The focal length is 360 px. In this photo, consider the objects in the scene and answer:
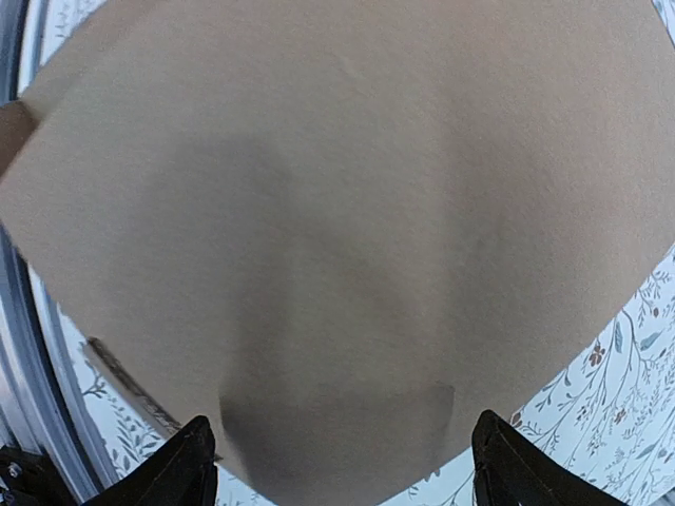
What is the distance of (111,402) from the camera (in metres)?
0.163

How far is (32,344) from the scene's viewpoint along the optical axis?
16.5 cm

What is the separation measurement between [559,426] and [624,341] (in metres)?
0.077

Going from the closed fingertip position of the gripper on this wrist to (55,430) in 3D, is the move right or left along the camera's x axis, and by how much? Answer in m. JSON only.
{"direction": "left", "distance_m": 0.196}

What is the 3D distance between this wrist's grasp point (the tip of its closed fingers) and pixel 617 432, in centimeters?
28.7

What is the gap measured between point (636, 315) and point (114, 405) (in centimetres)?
34.1

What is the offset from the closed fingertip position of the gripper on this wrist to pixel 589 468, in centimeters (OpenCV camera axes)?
(21.7, 13.7, 12.8)

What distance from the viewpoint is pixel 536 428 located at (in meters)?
0.198

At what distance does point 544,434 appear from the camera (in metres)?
0.201

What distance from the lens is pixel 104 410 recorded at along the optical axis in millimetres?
164

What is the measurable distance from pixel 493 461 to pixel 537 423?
0.535 ft

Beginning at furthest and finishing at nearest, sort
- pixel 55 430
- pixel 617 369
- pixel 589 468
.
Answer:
pixel 589 468 → pixel 617 369 → pixel 55 430

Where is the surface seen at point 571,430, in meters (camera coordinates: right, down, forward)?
(0.171, 0.133, 0.205)

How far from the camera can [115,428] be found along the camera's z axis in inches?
6.56

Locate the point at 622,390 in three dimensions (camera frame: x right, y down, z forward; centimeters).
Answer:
(22.1, 10.9, 20.5)

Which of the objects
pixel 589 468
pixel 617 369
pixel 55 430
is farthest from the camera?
pixel 589 468

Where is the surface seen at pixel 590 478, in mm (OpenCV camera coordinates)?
(228, 206, 226)

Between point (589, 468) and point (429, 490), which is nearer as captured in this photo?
point (429, 490)

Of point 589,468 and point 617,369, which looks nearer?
point 617,369

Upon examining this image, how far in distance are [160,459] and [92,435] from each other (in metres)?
0.194

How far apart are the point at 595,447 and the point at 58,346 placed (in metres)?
0.405

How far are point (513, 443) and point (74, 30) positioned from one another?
240 mm

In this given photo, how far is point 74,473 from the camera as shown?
17.9 centimetres

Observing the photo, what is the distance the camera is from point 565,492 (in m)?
0.049

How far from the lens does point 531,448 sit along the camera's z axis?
6.7 centimetres
